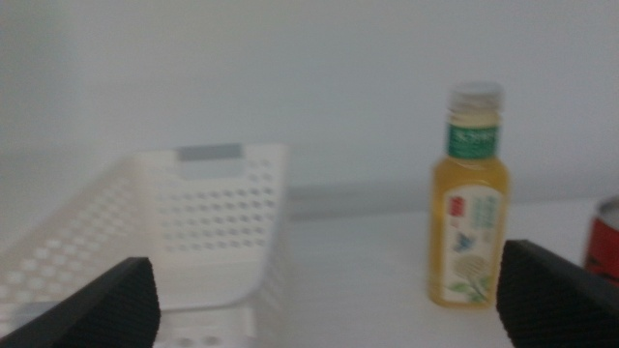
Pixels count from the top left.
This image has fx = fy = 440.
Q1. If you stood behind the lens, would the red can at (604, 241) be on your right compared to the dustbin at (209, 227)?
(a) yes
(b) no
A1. (a)

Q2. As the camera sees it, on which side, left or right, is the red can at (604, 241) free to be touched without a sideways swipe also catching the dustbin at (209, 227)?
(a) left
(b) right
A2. (b)

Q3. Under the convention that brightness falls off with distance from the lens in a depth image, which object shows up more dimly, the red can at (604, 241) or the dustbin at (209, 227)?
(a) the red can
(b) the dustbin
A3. (b)

